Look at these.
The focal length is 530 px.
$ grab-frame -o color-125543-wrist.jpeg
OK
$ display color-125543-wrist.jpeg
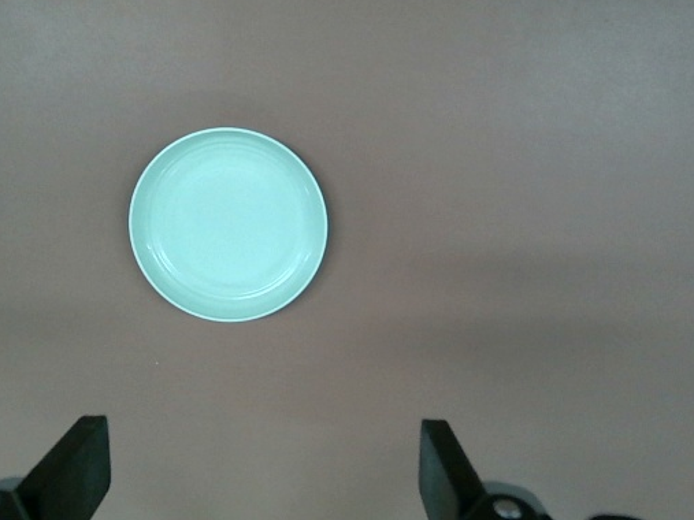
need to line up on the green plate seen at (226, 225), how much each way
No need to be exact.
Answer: 7 centimeters left; 3 centimeters up
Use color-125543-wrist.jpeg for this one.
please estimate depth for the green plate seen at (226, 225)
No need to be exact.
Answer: 55 centimeters
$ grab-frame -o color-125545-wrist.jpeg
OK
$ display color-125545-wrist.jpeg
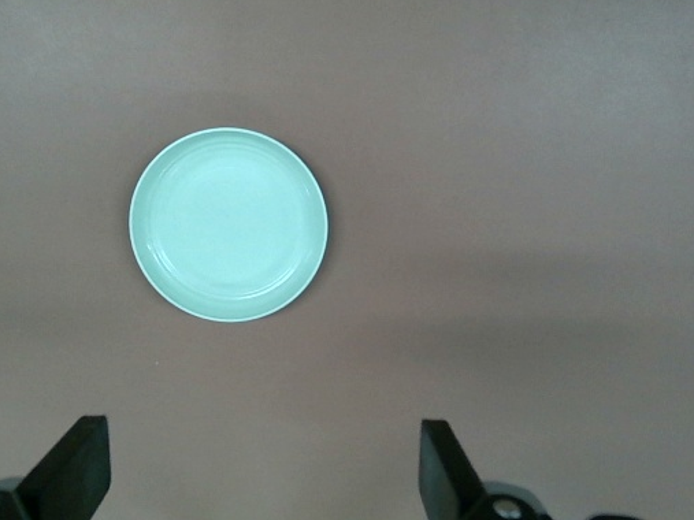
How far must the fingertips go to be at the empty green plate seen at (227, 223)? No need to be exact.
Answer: 40 centimeters
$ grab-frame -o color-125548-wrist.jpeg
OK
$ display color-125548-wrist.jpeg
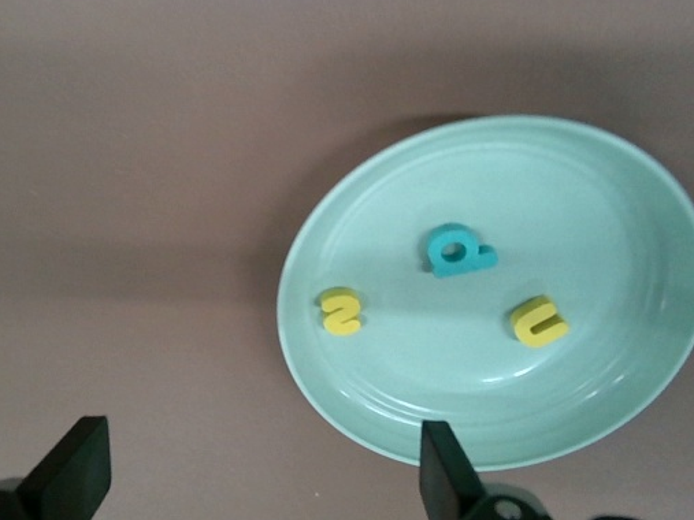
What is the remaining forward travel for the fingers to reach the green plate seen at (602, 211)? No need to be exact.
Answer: 9 centimeters
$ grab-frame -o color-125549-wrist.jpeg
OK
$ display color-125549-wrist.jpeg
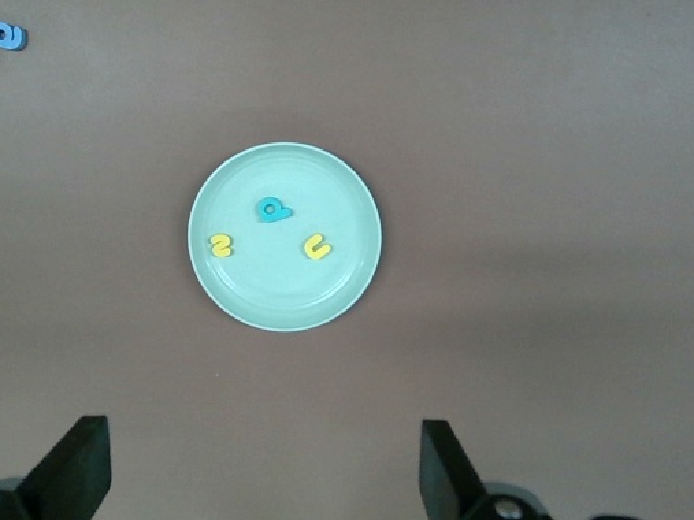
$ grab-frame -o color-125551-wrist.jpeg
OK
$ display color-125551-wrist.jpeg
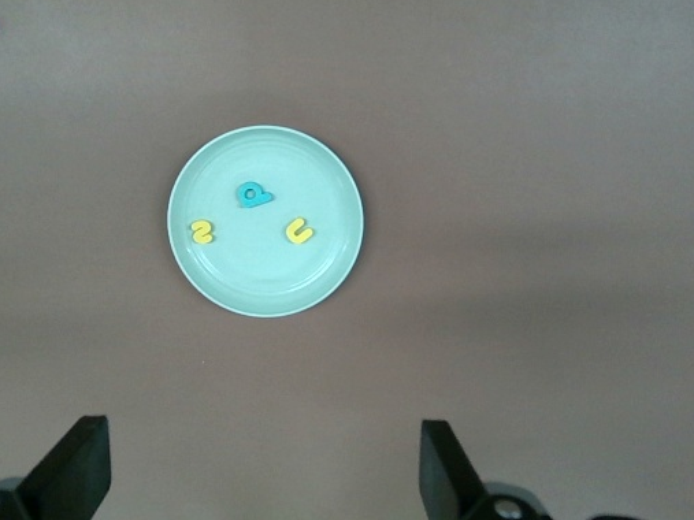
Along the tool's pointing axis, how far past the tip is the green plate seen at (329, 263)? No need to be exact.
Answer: 40 centimeters
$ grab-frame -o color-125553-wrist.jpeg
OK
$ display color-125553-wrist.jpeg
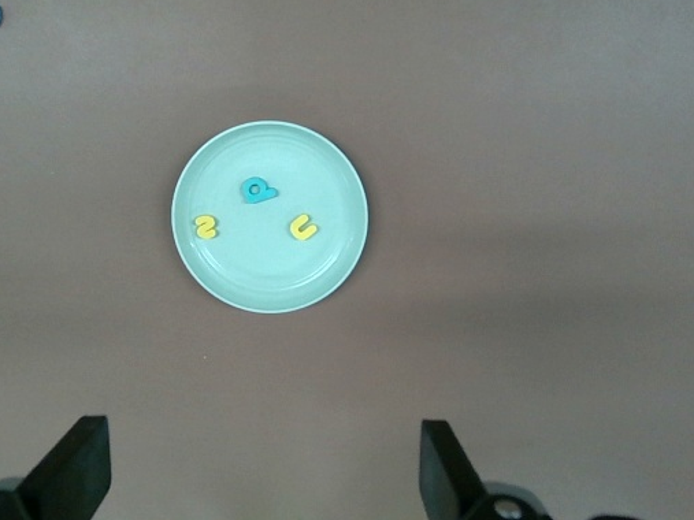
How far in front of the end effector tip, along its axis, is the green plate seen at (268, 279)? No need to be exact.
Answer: 41 centimeters
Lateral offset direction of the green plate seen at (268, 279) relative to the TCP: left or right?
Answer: left
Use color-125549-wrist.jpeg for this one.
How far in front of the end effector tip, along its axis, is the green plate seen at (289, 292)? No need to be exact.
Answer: 41 centimeters
